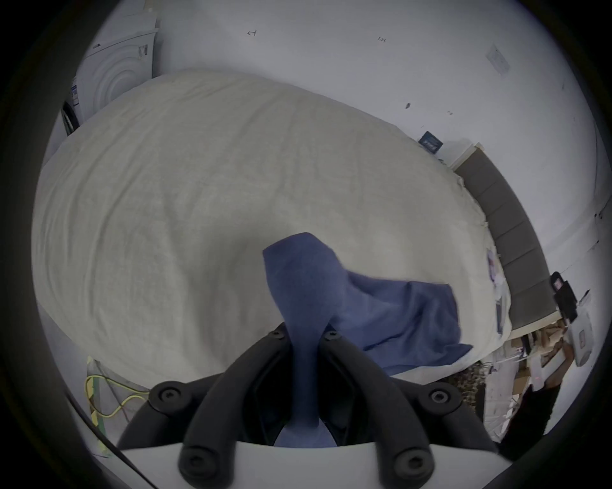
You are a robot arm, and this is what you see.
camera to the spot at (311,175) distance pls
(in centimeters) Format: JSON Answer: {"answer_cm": 35.3}
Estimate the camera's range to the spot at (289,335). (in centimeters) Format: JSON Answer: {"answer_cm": 9.4}
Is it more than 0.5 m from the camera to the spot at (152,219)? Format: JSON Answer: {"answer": false}
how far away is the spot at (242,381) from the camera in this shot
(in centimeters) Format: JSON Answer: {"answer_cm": 5.3}
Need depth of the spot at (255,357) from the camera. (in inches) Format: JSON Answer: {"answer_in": 2.8}
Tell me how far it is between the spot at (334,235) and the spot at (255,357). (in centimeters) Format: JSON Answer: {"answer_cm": 25.7}
